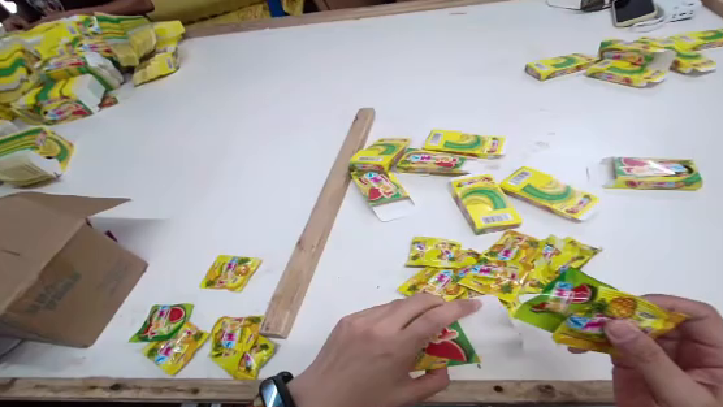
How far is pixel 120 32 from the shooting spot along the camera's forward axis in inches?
37.24

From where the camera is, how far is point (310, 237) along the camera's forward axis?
19.94 inches

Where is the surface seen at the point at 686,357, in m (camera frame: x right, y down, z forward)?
(0.183, 0.115, 0.214)

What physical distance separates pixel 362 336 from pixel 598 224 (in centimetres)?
34.4

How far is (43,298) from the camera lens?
1.353ft

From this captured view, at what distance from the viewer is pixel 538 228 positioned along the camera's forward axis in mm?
470

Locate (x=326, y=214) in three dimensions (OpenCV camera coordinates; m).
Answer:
(-0.044, 0.020, 0.527)

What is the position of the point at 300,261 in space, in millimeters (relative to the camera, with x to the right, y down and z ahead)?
(-70, 91, 476)

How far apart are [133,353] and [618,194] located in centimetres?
61.7

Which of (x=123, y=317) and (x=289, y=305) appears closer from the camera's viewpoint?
(x=289, y=305)

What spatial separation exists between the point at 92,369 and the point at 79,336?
1.96 inches

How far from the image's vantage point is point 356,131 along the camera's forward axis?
668 millimetres

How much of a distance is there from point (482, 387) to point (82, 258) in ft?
1.44

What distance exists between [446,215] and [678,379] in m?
0.34

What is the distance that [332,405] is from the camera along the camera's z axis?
10.66 inches

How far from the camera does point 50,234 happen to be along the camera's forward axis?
42.4 centimetres

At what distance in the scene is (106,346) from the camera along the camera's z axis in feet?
1.53

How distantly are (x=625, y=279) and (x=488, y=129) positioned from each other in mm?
357

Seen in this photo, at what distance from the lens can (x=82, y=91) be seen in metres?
0.89
